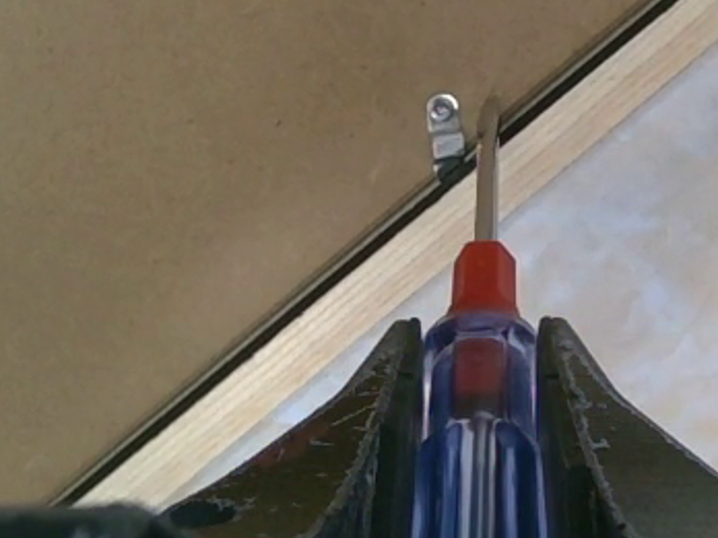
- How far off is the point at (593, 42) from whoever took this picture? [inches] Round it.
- 8 in
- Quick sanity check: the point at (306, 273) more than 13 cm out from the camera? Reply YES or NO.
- YES
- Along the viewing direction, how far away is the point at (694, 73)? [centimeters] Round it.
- 23 cm
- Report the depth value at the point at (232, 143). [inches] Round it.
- 8 in
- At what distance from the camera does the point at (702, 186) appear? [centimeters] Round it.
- 24 cm
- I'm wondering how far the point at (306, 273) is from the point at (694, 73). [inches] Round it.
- 5 in
